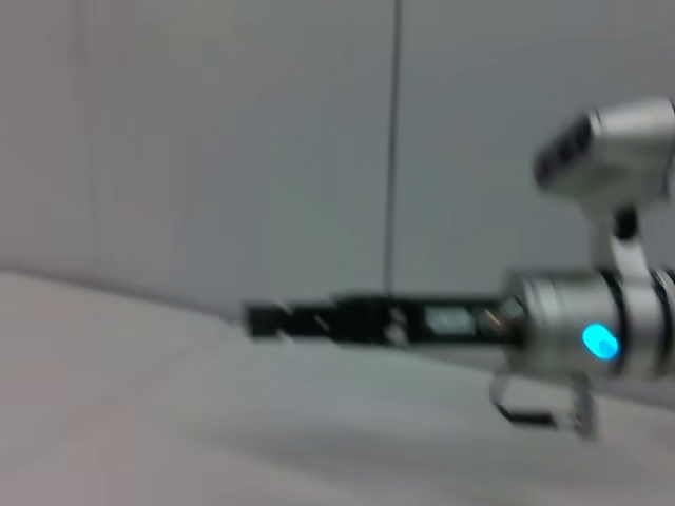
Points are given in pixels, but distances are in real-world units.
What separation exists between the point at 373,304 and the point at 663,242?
310 mm

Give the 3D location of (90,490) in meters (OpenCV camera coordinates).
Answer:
(-0.166, 0.162, 0.448)

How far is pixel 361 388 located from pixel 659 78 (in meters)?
0.38

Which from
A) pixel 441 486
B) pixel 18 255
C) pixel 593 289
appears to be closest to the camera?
pixel 593 289

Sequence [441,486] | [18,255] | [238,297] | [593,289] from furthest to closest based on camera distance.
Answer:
1. [18,255]
2. [238,297]
3. [441,486]
4. [593,289]

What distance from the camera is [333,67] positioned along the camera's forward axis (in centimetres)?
64.4

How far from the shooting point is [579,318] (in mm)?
373

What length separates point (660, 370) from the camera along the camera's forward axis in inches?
14.72

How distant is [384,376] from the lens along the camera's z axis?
25.57 inches

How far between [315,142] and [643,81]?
1.009 ft

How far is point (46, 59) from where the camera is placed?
2.539 ft

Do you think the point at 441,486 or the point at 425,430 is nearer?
the point at 441,486

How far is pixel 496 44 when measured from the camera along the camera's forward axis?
1.912 ft

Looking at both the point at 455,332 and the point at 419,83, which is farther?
the point at 419,83

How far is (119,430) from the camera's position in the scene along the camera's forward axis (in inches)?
20.66

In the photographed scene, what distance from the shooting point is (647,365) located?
14.65 inches

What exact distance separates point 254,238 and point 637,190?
17.30 inches

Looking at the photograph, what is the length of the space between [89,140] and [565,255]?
0.56 meters

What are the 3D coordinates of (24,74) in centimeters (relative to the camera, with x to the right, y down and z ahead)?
(-37.4, -22.4, 79.4)

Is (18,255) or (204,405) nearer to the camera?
(204,405)

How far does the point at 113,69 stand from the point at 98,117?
0.06 metres

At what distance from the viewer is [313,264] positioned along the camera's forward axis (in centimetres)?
71.0

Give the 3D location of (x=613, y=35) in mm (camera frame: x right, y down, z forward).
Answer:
(238, -187, 546)
